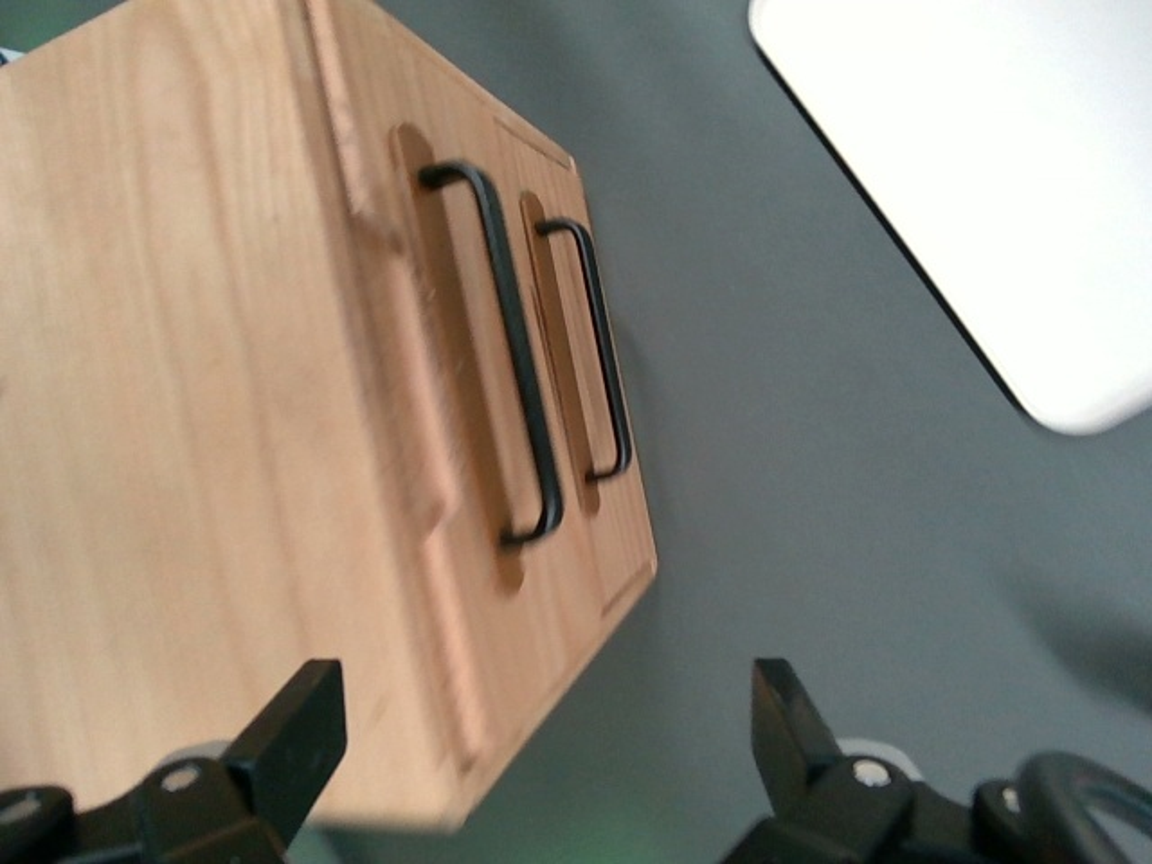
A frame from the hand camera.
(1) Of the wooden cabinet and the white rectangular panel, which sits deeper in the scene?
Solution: The white rectangular panel
